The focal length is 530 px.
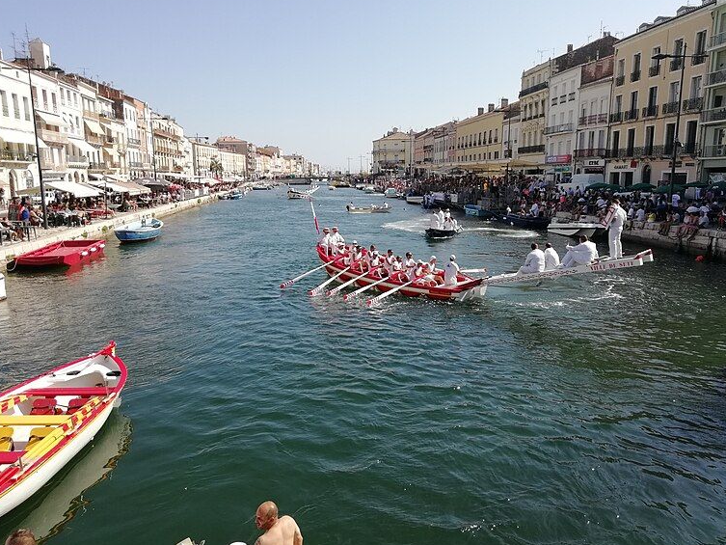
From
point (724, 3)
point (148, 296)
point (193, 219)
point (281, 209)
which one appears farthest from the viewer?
point (281, 209)

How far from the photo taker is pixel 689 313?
1746cm

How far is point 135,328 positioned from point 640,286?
19.5 metres

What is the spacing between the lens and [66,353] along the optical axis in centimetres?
1413

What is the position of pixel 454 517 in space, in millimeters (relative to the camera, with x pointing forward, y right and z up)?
(7571, 1327, -3545)

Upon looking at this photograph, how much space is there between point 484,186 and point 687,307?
45.4 m

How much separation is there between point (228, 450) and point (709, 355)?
40.1 feet

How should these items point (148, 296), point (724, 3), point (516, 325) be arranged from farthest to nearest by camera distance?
point (724, 3) → point (148, 296) → point (516, 325)

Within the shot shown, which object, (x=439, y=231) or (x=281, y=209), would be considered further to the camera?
(x=281, y=209)

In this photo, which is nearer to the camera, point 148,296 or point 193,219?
point 148,296

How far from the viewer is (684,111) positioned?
3796 cm

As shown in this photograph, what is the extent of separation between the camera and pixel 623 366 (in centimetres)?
1308

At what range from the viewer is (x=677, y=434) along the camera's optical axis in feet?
31.8

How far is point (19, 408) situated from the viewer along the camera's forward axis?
9504mm

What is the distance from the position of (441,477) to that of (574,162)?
49015 millimetres

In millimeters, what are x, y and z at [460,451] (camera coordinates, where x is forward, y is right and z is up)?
(9214, 1716, -3159)

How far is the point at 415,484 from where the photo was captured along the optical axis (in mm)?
8346

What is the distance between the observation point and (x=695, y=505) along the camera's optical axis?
776 centimetres

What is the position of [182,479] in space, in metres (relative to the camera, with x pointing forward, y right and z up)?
(8.54, -2.91, -3.35)

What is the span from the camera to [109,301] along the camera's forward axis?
19821 millimetres

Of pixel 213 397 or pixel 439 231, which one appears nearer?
pixel 213 397

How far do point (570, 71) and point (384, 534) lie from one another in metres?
55.4

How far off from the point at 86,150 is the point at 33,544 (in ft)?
192
